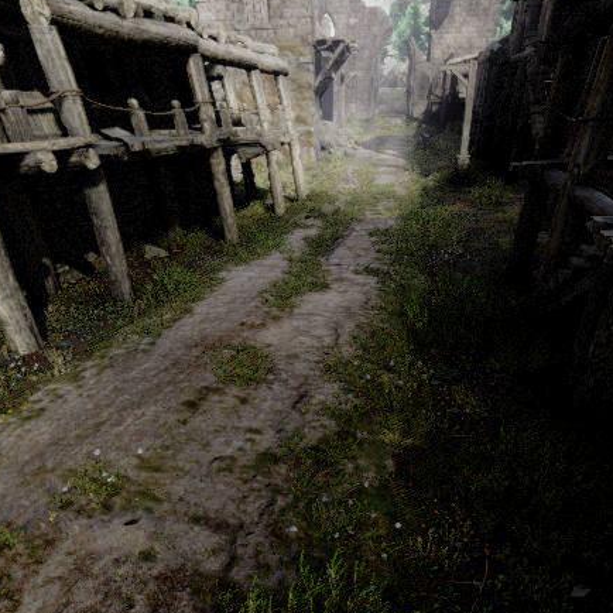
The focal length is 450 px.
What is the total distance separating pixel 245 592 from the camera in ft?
9.82

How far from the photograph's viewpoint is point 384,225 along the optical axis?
1407 cm

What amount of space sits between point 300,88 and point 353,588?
2752 cm

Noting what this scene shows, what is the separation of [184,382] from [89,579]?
2.80 meters

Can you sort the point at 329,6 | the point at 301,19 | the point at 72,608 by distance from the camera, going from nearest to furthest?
the point at 72,608 < the point at 301,19 < the point at 329,6

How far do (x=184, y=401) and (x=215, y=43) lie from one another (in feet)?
37.0

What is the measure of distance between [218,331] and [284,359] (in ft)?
4.81

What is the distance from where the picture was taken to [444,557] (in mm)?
3268

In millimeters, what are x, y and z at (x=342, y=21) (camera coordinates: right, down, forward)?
(3590, -27016, 46385)

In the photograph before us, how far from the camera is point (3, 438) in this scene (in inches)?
192

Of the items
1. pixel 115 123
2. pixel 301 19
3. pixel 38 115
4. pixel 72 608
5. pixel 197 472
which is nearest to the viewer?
pixel 72 608

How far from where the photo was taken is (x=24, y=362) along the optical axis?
683 cm

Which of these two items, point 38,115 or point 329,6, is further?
point 329,6

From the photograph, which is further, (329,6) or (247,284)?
(329,6)

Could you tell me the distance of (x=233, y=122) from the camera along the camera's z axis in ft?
62.7

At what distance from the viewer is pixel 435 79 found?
154 feet

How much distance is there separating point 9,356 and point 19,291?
0.98 meters

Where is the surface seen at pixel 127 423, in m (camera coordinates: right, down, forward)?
(-1.98, 1.31, 4.99)

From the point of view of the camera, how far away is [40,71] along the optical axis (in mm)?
10380

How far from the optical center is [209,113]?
12.3m

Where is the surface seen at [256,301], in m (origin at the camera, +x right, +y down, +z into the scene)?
(-0.89, -0.05, 8.27)

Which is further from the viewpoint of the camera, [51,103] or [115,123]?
[115,123]

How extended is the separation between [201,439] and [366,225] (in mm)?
10726
